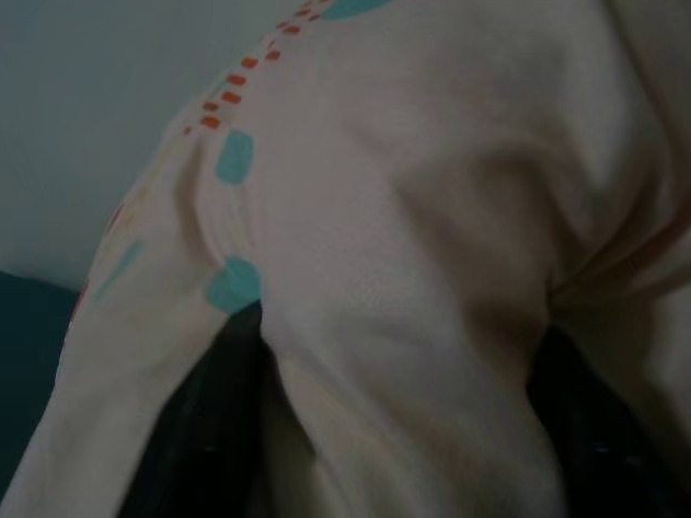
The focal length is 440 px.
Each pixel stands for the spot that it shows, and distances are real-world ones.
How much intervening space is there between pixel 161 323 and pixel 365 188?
7.1 centimetres

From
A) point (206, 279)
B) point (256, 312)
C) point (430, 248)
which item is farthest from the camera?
point (206, 279)

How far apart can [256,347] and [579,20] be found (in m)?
0.082

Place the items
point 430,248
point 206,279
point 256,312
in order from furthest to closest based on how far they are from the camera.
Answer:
1. point 206,279
2. point 256,312
3. point 430,248

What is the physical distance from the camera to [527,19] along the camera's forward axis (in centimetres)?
7.9

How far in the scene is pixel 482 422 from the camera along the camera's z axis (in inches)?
2.62

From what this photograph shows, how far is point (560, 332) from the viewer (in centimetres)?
8.2

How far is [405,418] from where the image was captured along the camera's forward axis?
0.220ft

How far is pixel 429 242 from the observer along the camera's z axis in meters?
0.068

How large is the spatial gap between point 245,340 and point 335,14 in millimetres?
76

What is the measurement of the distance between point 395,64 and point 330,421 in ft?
0.208

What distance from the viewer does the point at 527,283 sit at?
0.073 m

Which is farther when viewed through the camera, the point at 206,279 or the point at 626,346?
the point at 206,279

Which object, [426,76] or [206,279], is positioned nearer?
[426,76]

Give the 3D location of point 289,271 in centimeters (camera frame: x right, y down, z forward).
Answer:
(-1.0, 0.2, 8.1)

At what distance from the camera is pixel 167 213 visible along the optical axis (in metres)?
0.131

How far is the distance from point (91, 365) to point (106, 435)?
26mm

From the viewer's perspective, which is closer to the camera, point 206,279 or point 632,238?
point 632,238

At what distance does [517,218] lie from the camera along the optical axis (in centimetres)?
7.2

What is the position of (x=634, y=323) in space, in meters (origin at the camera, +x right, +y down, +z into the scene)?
(0.055, 0.012, 0.084)

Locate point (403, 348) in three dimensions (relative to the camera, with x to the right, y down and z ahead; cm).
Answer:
(0.9, 1.3, 6.7)

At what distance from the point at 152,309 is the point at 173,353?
19mm

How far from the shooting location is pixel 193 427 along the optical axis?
7.3 cm
